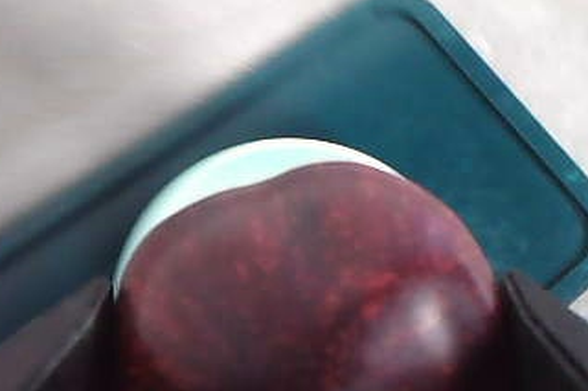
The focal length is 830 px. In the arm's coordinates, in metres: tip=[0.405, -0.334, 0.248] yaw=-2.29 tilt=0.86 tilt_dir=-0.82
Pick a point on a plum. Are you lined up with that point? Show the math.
Plum: pixel (309, 377)
Where the gripper would land if lowered vertically: (316, 300)
Error right in the picture ≈ -0.003 m
Error up in the picture ≈ -0.015 m
Picture right, in the arm's axes = (cos(yaw), sin(yaw)) = (cos(-2.29), sin(-2.29)) = (-0.659, -0.752)
Picture up, in the arm's axes = (-sin(yaw), cos(yaw)) = (0.752, -0.659)
Move = error right × picture right + error up × picture up = -0.003 × (-0.659, -0.752) + (-0.015) × (0.752, -0.659) = (-0.009, 0.012) m
Target = tip + move = (0.405, -0.334) + (-0.009, 0.012) = (0.396, -0.322) m
Distance to move = √((-0.009)² + 0.012²) = 0.015 m
Lined up (within 0.02 m)? 0.015 < 0.02, so yes
